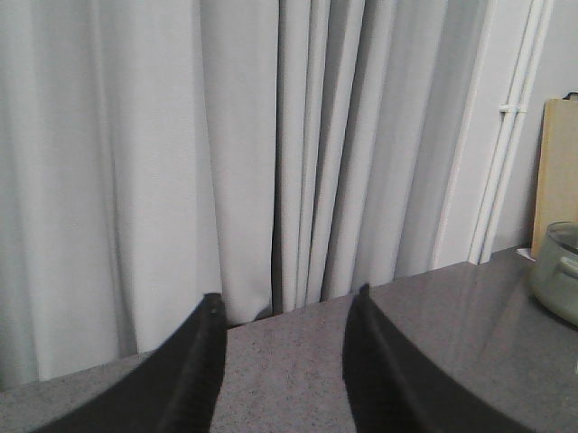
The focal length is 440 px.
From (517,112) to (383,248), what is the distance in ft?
1.293

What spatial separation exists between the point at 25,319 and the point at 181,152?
254mm

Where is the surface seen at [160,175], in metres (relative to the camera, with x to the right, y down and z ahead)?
(-0.152, -0.027, 0.527)

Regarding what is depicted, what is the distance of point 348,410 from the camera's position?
534 mm

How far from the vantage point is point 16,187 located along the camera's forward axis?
0.460m

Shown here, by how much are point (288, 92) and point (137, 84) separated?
20.6cm

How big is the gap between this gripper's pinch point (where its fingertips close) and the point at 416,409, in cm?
5.3

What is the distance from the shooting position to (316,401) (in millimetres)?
544

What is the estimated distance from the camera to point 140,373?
75 millimetres

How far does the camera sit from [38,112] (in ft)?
1.431

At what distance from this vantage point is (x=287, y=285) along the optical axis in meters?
0.728

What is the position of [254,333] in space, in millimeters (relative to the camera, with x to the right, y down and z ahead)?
(-52, 200, 663)

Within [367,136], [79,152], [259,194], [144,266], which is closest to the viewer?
[79,152]

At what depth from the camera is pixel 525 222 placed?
1089 millimetres

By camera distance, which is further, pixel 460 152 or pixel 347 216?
pixel 460 152

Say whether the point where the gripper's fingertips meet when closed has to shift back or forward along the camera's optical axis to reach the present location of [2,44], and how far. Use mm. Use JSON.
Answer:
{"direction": "forward", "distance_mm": 297}

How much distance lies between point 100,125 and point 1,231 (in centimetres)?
14.9

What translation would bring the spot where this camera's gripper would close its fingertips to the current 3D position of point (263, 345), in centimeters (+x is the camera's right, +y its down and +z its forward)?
(-3.7, 17.7, 52.3)

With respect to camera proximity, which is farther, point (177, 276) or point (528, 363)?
point (528, 363)

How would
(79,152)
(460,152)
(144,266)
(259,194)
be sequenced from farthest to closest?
(460,152) > (259,194) > (144,266) > (79,152)

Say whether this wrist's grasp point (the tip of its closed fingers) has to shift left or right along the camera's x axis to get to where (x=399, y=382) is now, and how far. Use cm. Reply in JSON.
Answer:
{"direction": "right", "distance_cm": 1.9}

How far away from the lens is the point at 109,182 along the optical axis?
52.8 centimetres

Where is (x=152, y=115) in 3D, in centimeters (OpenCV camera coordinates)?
(-15.4, -9.4, 50.2)

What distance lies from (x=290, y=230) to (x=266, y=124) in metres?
0.173

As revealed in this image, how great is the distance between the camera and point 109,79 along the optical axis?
0.491 m

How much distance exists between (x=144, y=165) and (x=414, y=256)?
0.596 meters
